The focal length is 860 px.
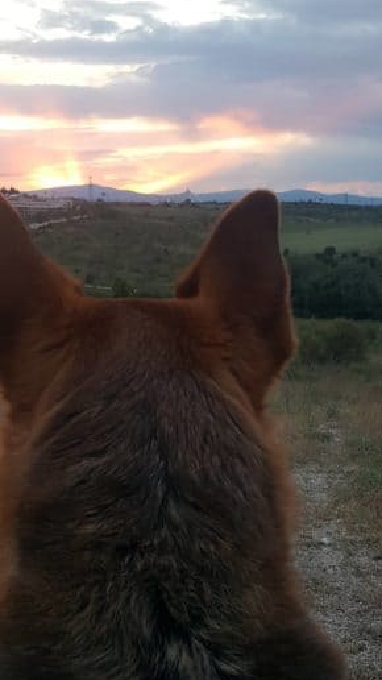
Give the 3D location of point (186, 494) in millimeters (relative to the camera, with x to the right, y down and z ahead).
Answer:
(-10, 303, 1715)

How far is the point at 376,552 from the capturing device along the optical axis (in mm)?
7309

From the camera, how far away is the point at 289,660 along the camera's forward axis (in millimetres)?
1724

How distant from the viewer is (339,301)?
33957 mm

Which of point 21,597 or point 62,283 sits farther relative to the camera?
point 62,283

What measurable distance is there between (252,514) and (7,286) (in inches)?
32.9

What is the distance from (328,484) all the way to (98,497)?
8.26 metres

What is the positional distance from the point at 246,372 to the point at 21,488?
2.17ft

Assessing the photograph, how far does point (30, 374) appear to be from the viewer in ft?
7.01

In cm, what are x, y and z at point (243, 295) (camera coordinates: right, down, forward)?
(14, -12, 228)

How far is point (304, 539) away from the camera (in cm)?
780

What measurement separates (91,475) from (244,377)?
596mm

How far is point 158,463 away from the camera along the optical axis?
1.74 metres

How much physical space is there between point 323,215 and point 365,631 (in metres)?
73.0

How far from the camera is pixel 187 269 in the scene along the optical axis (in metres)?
2.48

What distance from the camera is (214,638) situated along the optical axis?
163 cm

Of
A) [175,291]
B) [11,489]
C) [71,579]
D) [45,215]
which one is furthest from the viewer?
[45,215]

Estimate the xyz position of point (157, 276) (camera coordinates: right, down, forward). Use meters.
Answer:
(-1.02, -1.92, 25.84)

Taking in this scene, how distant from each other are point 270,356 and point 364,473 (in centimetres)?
743

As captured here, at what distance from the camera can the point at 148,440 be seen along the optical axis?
1774 millimetres

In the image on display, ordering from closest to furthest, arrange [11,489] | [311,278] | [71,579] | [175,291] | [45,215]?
1. [71,579]
2. [11,489]
3. [175,291]
4. [45,215]
5. [311,278]

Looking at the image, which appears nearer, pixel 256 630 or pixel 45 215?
pixel 256 630

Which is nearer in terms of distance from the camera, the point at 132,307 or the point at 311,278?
the point at 132,307
